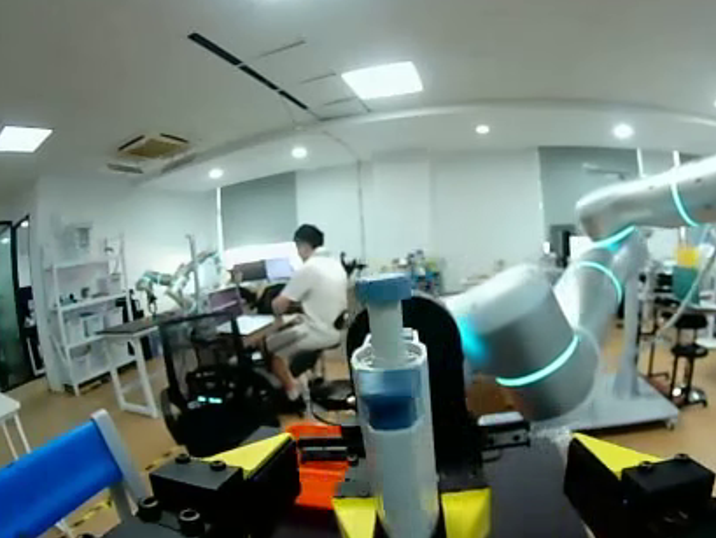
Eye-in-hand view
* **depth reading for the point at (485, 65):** 266 cm.
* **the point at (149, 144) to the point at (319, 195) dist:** 288 cm.
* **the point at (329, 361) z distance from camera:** 388 cm.
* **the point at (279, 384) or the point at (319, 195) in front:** The point at (279, 384).
